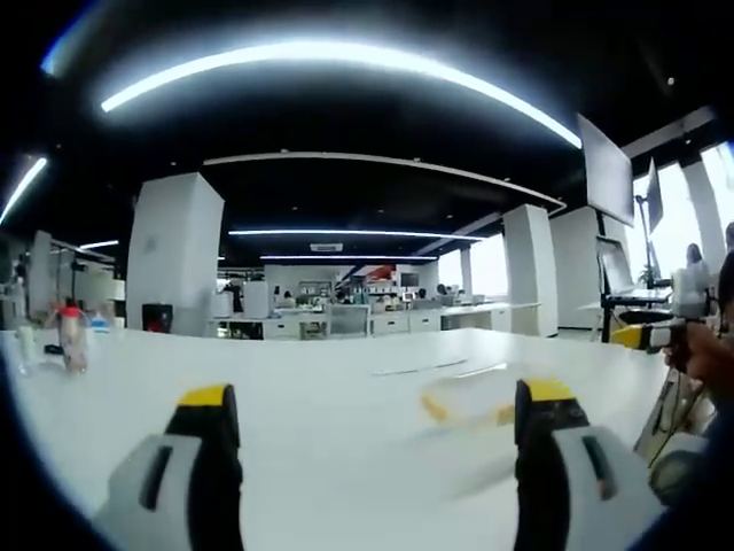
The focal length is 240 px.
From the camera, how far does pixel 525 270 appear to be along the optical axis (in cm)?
395.3

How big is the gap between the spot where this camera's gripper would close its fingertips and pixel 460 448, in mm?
234

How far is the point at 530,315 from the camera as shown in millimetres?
3652

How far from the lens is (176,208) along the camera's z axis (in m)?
2.175

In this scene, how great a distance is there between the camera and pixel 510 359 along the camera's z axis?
59.8 cm

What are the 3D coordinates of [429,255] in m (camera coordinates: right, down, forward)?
(1.475, -0.499, 6.133)

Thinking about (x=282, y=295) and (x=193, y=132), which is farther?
(x=282, y=295)

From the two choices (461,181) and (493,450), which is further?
(461,181)

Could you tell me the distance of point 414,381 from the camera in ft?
1.740

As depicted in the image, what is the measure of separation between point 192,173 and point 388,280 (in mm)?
4764

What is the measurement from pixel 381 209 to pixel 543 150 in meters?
3.132

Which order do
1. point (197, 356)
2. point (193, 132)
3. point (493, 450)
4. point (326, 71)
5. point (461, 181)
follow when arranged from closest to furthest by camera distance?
point (493, 450), point (197, 356), point (326, 71), point (193, 132), point (461, 181)

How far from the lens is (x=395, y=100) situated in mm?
1971

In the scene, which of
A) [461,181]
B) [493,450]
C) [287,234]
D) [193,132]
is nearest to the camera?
[493,450]

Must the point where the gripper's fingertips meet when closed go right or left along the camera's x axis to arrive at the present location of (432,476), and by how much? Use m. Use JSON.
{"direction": "right", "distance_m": 0.068}

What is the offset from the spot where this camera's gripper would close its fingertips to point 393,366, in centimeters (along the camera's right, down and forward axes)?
(6.5, 21.8, 54.6)

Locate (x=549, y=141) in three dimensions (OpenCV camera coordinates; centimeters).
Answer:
(246.0, -184.1, 228.5)

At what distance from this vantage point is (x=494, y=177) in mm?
3290

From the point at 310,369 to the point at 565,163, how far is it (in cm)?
441.8

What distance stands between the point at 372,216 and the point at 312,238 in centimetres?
148.7

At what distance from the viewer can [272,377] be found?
21.86 inches

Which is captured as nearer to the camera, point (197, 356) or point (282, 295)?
point (197, 356)

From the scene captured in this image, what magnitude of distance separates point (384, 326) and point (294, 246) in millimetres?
3727

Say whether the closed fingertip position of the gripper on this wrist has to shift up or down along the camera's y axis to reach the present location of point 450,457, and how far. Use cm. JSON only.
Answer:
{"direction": "down", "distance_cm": 17.0}

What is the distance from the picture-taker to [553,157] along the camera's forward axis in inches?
103.18

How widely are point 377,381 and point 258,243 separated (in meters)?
5.494

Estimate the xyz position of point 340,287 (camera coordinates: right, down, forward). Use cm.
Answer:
(-76.8, 30.4, 569.4)
